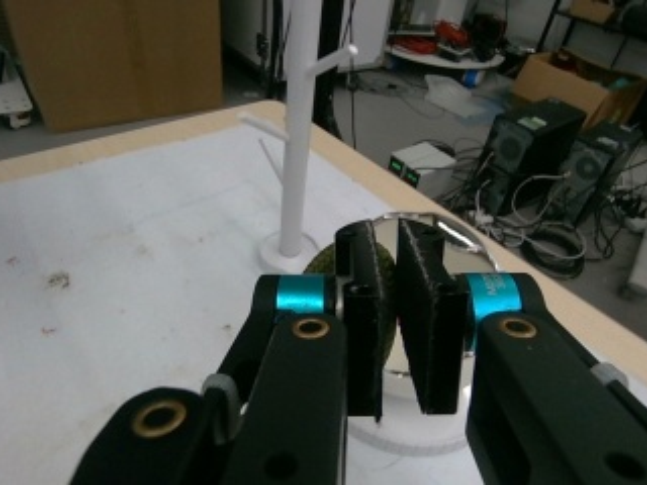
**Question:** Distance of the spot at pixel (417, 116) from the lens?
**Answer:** about 7.4 feet

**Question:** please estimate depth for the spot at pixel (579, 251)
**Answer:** about 4.9 feet

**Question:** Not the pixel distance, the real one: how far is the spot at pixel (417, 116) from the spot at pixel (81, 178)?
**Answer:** about 6.6 feet

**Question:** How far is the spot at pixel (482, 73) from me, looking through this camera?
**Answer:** about 9.0 feet

